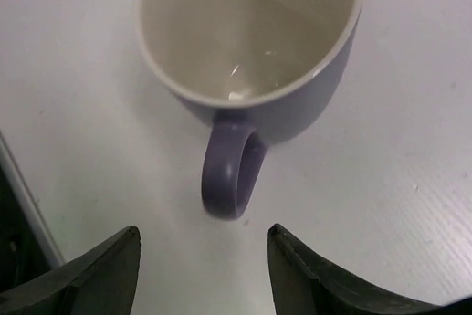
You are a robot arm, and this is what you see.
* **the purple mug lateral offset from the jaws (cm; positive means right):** 3.3
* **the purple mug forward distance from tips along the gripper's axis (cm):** 11.6
